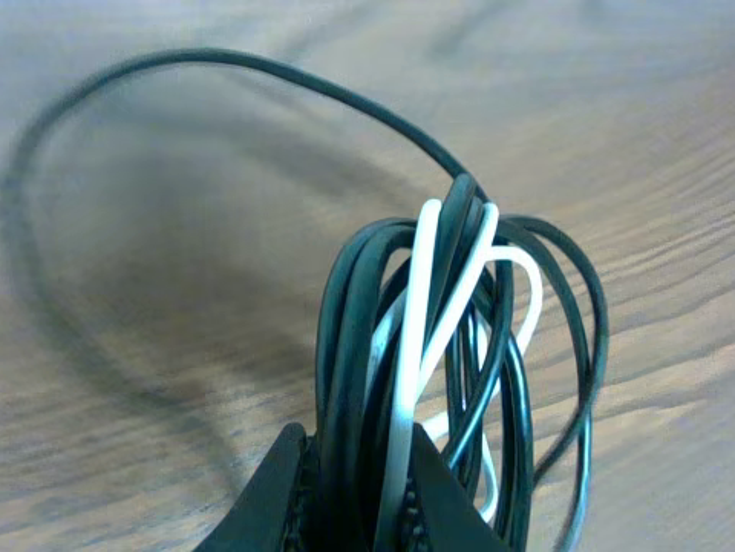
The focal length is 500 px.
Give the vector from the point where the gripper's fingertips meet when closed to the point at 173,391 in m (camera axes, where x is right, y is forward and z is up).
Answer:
(-0.078, 0.111, -0.015)

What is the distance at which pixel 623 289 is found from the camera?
288 mm

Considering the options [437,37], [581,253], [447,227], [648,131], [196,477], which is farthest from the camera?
[648,131]

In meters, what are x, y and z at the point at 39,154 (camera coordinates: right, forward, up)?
(-0.150, 0.222, 0.056)

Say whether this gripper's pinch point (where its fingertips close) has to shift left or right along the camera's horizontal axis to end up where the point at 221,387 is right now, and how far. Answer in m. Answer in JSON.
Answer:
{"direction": "left", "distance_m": 0.060}

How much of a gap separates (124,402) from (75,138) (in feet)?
0.413

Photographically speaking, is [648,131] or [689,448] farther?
[648,131]

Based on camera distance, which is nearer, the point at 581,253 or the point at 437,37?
the point at 581,253

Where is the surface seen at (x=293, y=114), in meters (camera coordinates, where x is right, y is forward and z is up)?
(-0.040, 0.266, 0.087)

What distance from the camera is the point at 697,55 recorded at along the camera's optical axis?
1.247 ft

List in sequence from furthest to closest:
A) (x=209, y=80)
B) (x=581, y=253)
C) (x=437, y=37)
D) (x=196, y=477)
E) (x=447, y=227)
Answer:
(x=437, y=37) → (x=581, y=253) → (x=209, y=80) → (x=196, y=477) → (x=447, y=227)

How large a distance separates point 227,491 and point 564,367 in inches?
6.89

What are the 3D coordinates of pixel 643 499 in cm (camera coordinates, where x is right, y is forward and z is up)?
(13.7, 24.8, -11.1)

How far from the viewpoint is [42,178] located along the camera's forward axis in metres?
0.219

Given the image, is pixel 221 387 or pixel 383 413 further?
pixel 221 387

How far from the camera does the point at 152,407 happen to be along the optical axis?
201 millimetres

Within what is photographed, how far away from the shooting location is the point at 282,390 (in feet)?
0.715

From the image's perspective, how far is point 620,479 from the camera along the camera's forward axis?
0.249 meters

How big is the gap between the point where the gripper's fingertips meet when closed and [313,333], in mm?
137

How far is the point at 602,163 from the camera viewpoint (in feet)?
1.038

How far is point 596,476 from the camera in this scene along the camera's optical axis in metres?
0.246

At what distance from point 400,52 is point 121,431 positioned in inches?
9.97

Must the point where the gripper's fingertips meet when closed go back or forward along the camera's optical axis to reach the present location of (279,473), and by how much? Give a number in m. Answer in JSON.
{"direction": "back", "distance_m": 0.021}

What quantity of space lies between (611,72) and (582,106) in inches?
1.79

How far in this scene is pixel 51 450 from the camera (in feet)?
0.613

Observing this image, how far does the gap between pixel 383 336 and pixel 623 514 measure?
223mm

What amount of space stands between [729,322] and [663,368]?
0.063 meters
